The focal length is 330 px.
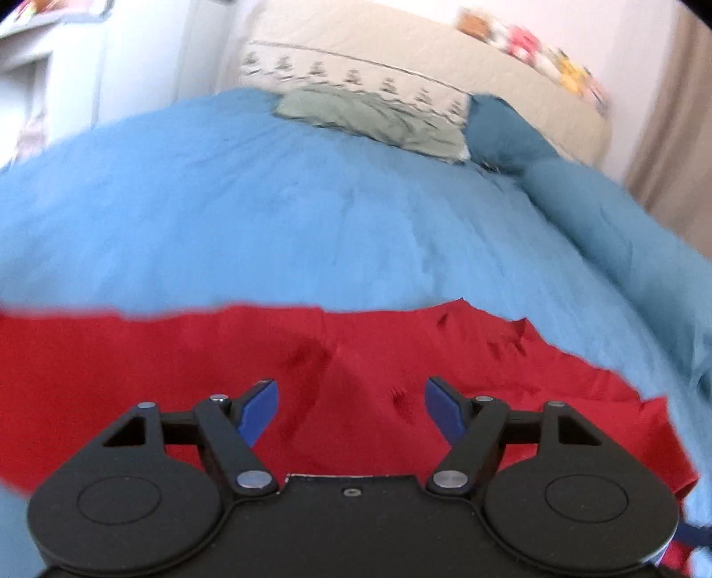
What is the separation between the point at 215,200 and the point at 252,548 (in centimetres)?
41.2

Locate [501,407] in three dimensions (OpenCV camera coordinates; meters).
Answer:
(0.048, 0.032, 0.096)

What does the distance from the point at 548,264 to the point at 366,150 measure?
55.4 cm

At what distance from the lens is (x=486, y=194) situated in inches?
31.93

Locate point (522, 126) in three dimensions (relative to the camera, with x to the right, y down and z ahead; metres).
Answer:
(0.728, -0.784, 1.126)

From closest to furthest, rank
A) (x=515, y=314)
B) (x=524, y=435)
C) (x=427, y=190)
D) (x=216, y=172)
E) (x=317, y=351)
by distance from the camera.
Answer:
(x=524, y=435), (x=317, y=351), (x=515, y=314), (x=216, y=172), (x=427, y=190)

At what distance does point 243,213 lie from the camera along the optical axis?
0.372 metres

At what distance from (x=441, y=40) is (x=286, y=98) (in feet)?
2.546

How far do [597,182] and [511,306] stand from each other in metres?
0.753

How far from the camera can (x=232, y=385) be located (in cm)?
19.2

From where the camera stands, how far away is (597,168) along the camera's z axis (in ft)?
4.063

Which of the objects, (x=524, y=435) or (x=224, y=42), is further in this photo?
(x=224, y=42)

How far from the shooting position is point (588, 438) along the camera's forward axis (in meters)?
0.071

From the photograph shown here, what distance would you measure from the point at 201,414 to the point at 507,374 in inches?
10.35

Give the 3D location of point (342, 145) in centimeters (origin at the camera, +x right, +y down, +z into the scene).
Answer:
(-2.9, -43.2, 79.8)

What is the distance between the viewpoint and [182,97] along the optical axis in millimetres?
1042

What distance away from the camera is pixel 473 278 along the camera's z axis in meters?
0.404

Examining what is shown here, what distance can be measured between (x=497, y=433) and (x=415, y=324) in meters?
0.218

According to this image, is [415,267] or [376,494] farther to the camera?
[415,267]

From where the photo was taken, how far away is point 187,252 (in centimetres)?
28.6

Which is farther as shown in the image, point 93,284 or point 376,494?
point 93,284

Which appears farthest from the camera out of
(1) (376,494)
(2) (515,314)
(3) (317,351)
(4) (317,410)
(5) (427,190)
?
(5) (427,190)

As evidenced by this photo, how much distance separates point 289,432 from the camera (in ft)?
0.587
